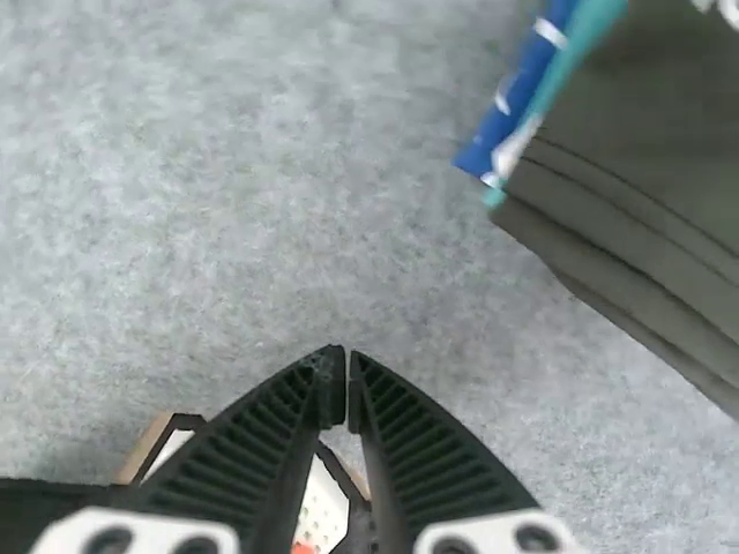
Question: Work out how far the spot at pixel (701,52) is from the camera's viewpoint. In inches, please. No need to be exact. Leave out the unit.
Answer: 5

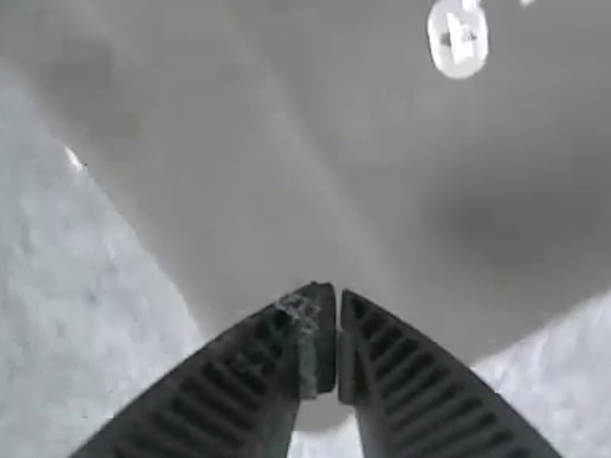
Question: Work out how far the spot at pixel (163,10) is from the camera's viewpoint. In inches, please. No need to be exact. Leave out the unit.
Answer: 6

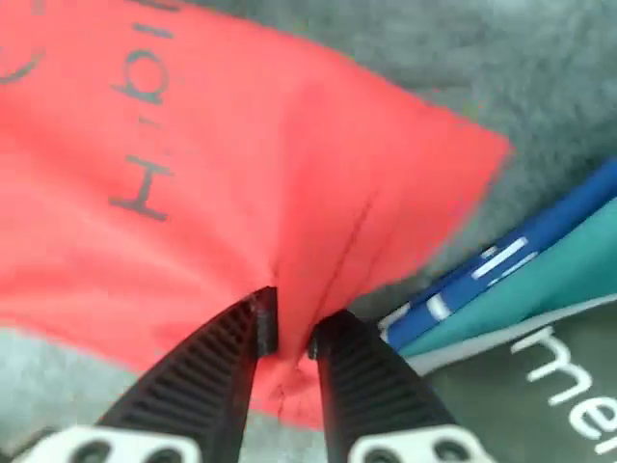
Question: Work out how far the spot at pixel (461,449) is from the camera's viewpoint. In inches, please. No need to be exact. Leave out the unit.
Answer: 3

